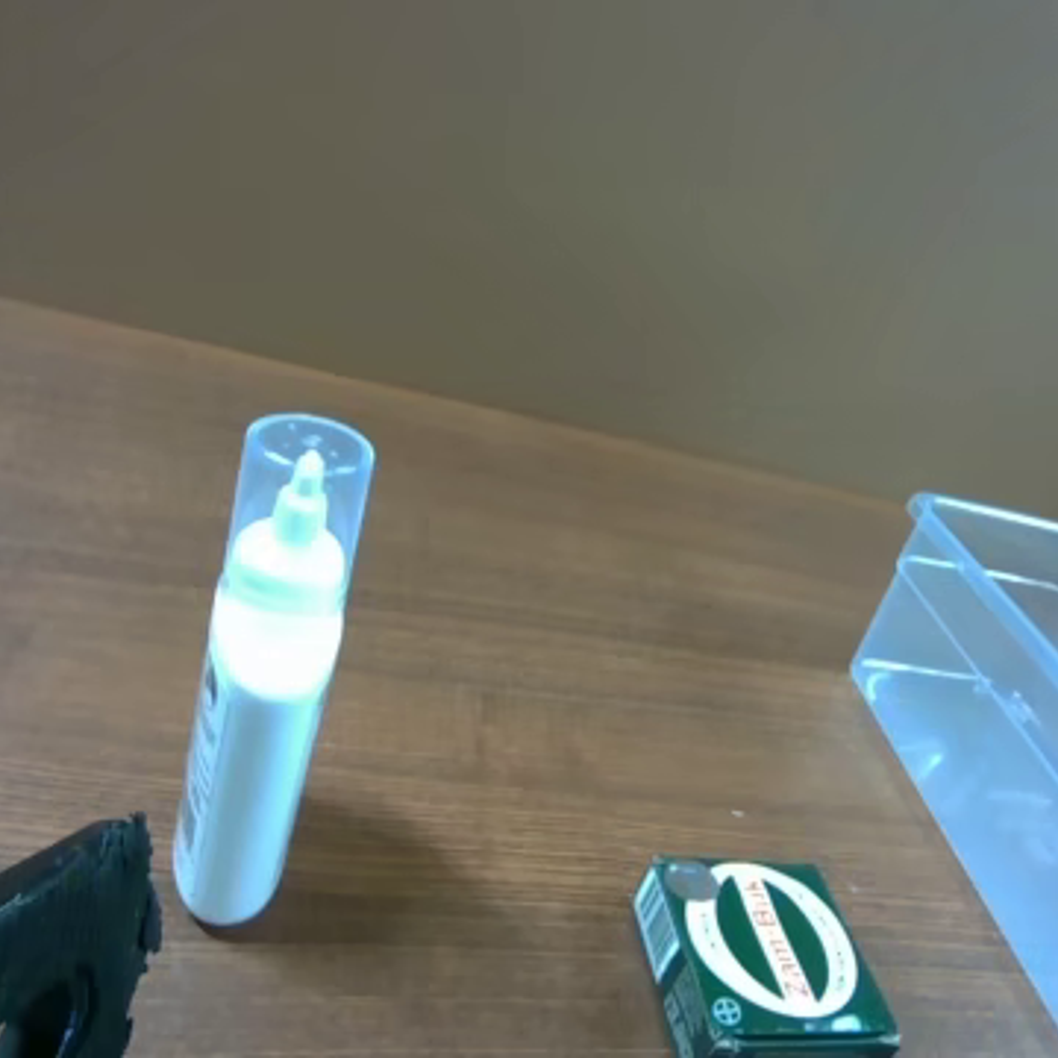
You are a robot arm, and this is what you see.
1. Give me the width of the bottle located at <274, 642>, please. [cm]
Looks like 2.8 cm.
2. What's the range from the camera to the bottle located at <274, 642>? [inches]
The bottle located at <274, 642> sits about 8.6 in away.
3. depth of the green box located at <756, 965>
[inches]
10.9 in.
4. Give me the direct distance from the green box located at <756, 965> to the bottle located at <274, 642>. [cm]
Somewhere around 16.7 cm.
